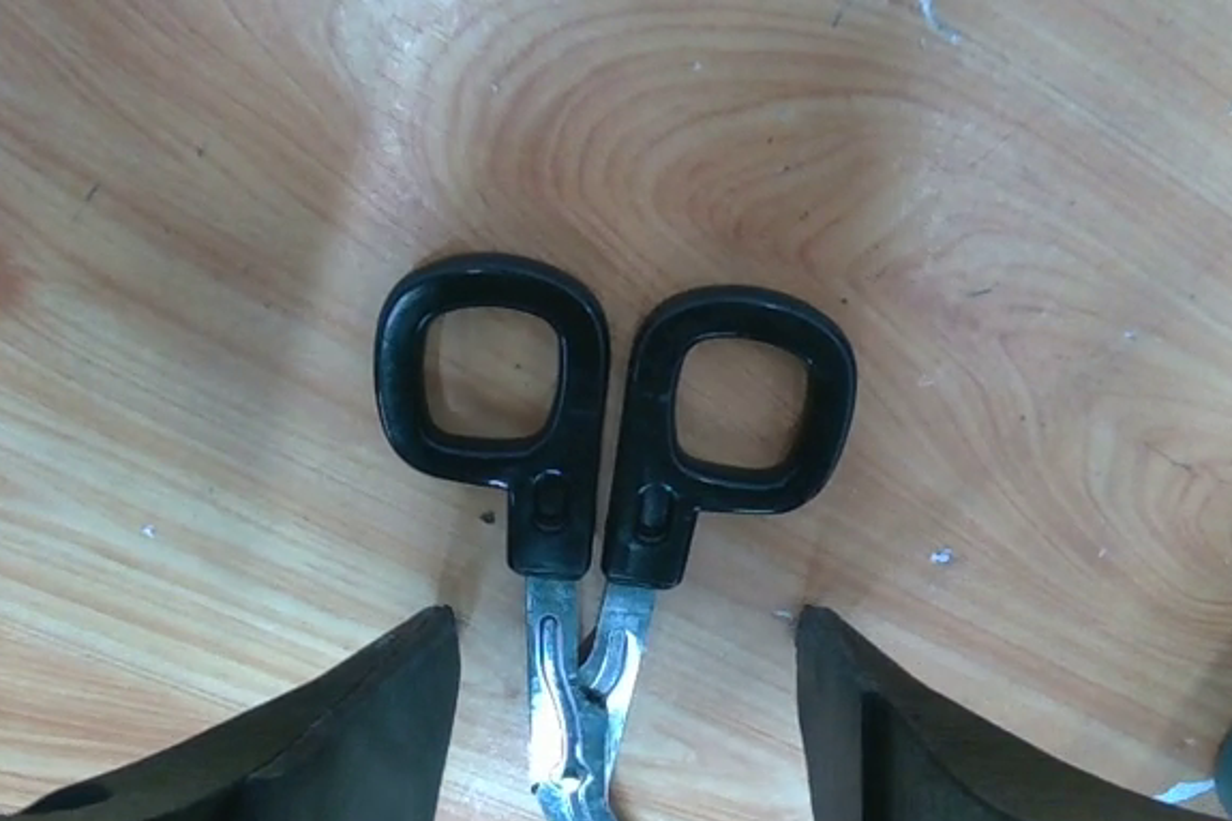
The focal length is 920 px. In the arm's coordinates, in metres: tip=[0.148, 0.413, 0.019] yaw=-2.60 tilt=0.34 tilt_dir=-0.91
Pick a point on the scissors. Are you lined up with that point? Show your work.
Scissors: pixel (541, 466)
Where the gripper would land: (625, 630)
Gap right in the picture ≈ -0.011 m
Gap up in the picture ≈ 0.031 m
Picture right, in the arm's axes = (cos(yaw), sin(yaw)) = (cos(-2.60), sin(-2.60)) = (-0.857, -0.516)
Picture up, in the arm's axes = (-sin(yaw), cos(yaw)) = (0.516, -0.857)
Move = gap right × picture right + gap up × picture up = -0.011 × (-0.857, -0.516) + 0.031 × (0.516, -0.857) = (0.025, -0.021) m
Goal = tip + move = (0.148, 0.413) + (0.025, -0.021) = (0.173, 0.392) m
Length of the move = √(0.025² + (-0.021)²) = 0.033 m
Lined up (within 0.02 m)? 0.033 ≥ 0.02, so no
